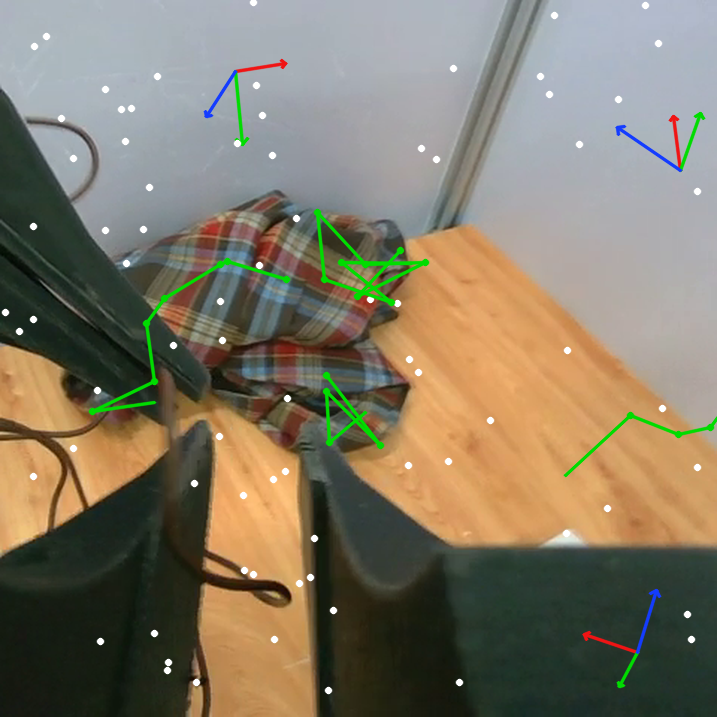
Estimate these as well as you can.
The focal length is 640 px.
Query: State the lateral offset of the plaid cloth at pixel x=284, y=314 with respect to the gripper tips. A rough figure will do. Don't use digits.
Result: Right: five millimetres.
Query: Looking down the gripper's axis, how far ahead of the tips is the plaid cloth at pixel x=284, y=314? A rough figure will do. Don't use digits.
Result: Three hundred thirteen millimetres.
